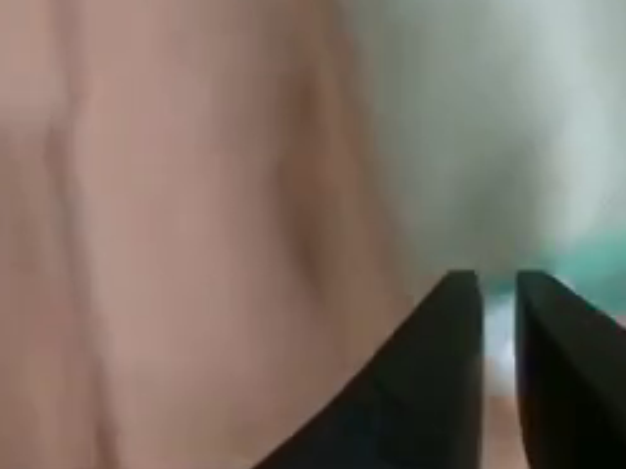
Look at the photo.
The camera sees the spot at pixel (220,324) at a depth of 16 cm.
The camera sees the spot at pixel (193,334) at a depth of 16 cm.
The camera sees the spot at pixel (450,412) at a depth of 7 cm.
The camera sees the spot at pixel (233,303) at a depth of 16 cm.
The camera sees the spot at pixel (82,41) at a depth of 17 cm.
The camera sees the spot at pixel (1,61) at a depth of 16 cm.
